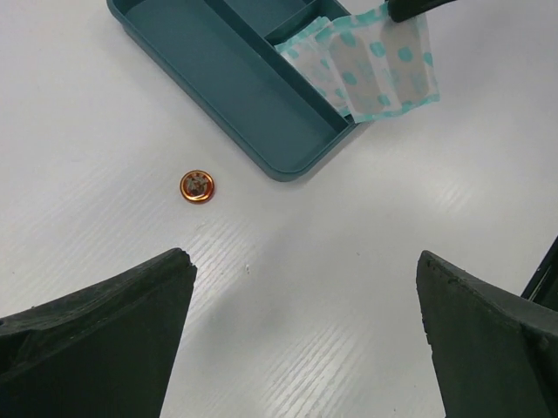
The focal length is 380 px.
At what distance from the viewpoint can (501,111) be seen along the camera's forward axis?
0.36 meters

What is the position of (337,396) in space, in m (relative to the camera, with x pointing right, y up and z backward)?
(0.045, -0.142, -0.280)

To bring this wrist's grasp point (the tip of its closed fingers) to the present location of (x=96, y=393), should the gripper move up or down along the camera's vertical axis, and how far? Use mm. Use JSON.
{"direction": "down", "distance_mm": 24}

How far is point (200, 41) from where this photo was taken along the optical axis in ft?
1.11

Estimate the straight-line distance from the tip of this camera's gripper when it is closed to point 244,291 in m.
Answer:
0.15

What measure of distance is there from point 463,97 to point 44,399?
15.34 inches

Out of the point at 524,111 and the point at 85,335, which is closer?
the point at 85,335

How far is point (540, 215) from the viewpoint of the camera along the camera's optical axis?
33.6cm

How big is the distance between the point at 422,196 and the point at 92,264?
270mm

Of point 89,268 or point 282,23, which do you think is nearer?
point 89,268

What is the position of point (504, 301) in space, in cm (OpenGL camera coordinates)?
(5.5, -2.3, -8.7)

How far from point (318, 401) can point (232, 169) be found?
0.19 meters

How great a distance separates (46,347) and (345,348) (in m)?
0.25

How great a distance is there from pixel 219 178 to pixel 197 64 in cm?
10.4

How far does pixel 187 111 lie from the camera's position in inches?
12.67

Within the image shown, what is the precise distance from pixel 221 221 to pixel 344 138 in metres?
0.13

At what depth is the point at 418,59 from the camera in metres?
0.23

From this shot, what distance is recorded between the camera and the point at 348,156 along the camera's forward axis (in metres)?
0.33

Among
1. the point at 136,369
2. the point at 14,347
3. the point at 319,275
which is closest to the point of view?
the point at 14,347

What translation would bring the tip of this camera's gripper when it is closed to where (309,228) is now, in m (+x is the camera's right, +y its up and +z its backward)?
(0.016, 0.002, -0.159)

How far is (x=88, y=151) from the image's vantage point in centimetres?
30.4

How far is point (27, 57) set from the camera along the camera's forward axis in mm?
317

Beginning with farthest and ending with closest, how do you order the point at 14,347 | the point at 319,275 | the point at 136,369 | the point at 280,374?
the point at 319,275
the point at 280,374
the point at 136,369
the point at 14,347

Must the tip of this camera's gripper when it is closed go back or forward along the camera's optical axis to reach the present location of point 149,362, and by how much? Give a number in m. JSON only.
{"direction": "back", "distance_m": 0.034}

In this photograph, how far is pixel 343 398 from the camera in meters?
0.28

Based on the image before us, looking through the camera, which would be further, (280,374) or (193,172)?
(193,172)

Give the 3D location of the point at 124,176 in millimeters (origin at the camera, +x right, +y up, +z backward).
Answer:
(-118, 25, -303)
